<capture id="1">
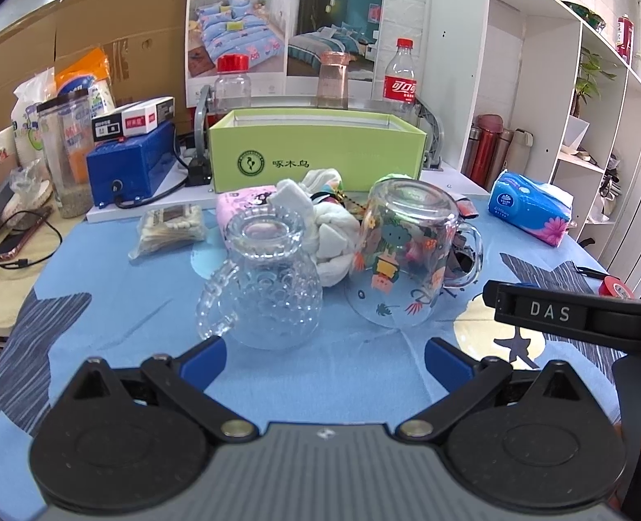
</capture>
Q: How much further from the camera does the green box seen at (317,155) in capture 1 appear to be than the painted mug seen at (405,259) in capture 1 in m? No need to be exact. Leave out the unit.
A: 0.16
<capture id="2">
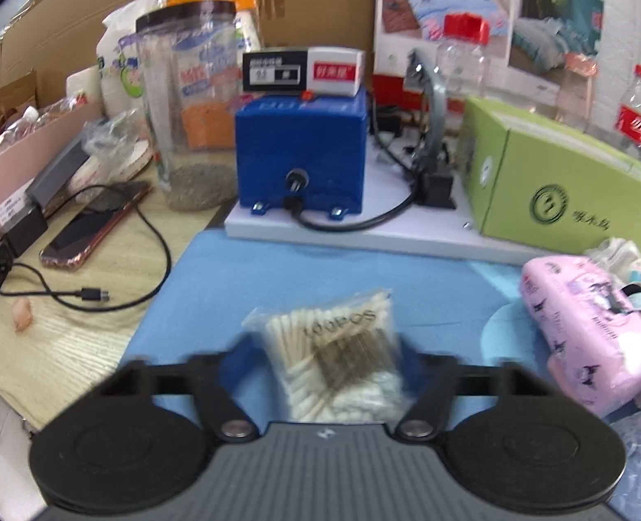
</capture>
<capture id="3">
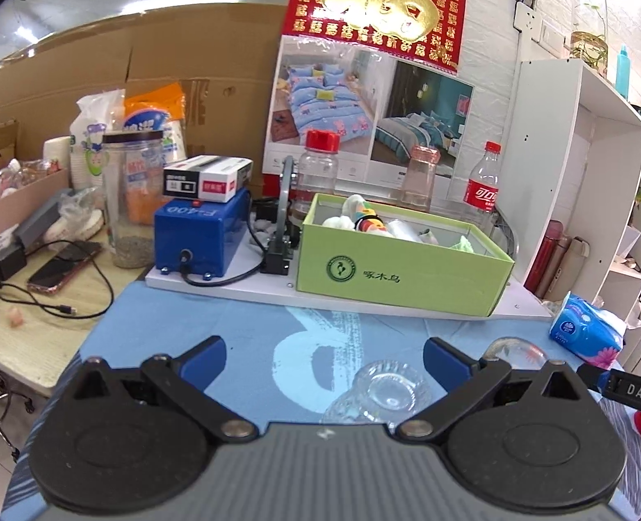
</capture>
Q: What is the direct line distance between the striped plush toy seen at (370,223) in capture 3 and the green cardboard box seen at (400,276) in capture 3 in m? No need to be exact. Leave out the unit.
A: 0.09
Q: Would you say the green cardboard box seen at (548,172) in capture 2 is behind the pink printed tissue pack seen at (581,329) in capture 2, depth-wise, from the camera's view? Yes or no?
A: yes
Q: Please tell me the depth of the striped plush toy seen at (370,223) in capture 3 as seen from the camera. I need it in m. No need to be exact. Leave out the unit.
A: 0.40
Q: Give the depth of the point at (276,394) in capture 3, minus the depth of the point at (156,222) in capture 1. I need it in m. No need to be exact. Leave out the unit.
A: -0.05
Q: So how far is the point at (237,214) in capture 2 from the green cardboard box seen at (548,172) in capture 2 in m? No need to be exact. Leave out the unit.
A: 0.24
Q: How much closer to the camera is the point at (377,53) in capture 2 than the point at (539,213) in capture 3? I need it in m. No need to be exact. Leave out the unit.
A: 0.12
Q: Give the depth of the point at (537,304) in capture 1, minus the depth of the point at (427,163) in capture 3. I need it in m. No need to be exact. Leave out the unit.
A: -0.36
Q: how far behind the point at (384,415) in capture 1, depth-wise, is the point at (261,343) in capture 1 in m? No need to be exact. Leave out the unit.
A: 0.03
